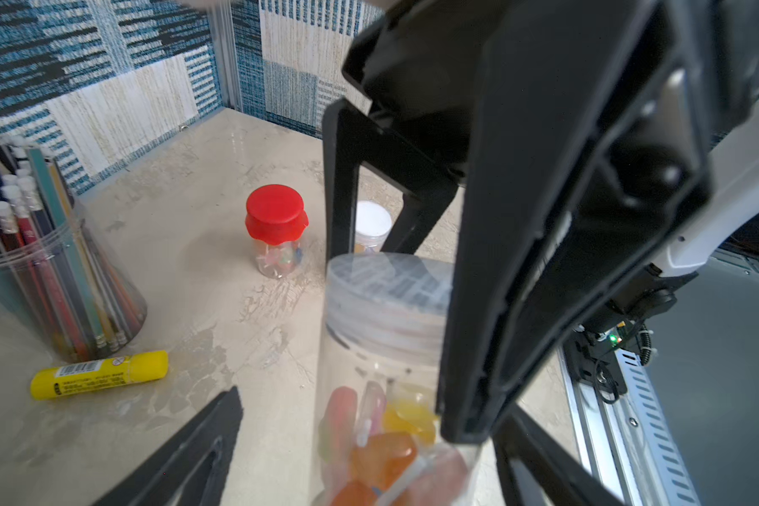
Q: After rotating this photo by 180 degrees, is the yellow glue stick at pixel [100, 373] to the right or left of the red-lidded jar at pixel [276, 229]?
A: right
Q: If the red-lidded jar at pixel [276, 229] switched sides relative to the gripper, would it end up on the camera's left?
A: no
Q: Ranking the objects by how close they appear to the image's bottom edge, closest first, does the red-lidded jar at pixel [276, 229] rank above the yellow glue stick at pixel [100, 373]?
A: no
